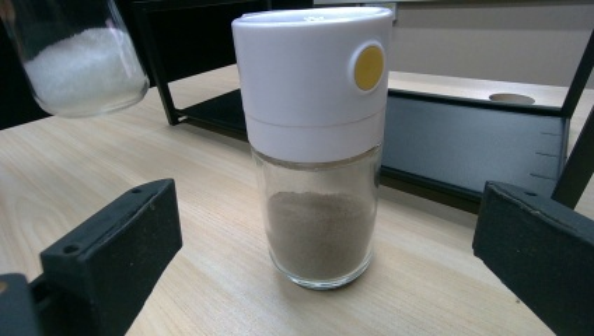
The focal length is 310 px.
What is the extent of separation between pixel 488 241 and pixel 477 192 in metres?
0.144

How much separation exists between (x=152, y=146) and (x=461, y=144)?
1.088 ft

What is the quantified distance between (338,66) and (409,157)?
0.628 feet

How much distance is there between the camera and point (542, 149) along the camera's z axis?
264 mm

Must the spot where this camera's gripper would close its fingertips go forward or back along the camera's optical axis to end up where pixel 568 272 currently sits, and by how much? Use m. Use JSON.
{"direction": "back", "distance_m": 0.051}

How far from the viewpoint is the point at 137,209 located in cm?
7.1

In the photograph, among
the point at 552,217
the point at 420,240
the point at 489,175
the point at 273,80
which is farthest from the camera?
the point at 489,175

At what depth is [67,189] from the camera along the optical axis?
285 mm

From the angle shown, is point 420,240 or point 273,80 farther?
point 420,240

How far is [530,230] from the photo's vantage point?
70mm

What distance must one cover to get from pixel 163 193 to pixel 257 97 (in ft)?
0.171

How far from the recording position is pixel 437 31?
1.471m

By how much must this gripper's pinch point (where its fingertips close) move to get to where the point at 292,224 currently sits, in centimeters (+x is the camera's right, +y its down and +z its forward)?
(-1.1, 2.0, 3.2)

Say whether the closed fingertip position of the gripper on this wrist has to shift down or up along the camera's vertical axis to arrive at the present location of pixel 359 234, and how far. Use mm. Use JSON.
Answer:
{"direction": "down", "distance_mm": 27}

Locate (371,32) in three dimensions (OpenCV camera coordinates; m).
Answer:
(0.024, -0.044, 0.098)

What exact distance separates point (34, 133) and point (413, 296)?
1.710 feet

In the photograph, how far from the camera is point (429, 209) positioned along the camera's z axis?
0.217 metres

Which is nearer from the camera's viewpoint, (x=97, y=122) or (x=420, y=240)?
(x=420, y=240)

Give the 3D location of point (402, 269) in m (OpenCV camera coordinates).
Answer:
(0.061, 0.058, 0.173)

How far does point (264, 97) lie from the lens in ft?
0.368

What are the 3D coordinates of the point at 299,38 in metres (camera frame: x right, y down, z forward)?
(0.001, -0.041, 0.096)

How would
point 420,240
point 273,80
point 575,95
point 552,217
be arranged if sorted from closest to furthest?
1. point 552,217
2. point 273,80
3. point 420,240
4. point 575,95

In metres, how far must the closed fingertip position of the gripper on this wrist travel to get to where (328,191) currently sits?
0.018

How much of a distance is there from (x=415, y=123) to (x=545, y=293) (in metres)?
0.280

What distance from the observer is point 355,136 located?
0.115 m

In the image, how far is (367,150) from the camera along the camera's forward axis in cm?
12.3

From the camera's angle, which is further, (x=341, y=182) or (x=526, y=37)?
(x=526, y=37)
